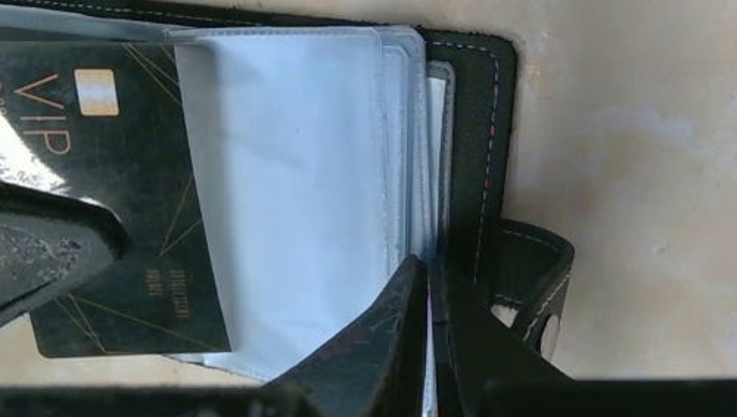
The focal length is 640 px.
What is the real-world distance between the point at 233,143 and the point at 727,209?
4.46 inches

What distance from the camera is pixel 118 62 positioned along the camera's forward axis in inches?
6.22

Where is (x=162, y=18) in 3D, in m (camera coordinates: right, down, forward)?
(-0.052, -0.049, 0.168)

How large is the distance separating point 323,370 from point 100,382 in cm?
16.8

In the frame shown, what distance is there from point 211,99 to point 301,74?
0.03 metres

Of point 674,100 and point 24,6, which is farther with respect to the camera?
point 24,6

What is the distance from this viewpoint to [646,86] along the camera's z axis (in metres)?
0.12

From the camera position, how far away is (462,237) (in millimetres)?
146

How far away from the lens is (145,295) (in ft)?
0.59

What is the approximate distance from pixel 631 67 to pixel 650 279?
0.05 m

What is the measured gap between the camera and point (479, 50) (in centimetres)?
13.5

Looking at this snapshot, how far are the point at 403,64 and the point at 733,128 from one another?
70 mm

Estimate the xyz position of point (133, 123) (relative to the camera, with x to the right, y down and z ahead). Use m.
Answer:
(-0.057, -0.021, 0.163)

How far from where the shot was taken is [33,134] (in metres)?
0.17

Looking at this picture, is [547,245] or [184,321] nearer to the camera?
[547,245]

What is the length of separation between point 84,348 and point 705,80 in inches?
6.91

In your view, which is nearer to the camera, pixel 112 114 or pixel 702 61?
pixel 702 61

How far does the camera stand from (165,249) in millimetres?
174

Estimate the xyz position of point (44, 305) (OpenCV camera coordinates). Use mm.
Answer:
(-88, 26, 188)

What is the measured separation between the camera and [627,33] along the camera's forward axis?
12.2 cm

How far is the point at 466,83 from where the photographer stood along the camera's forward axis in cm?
13.7

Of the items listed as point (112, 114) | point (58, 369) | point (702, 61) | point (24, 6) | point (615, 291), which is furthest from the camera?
point (58, 369)

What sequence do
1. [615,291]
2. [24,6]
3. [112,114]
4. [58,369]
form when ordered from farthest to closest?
[58,369]
[24,6]
[112,114]
[615,291]
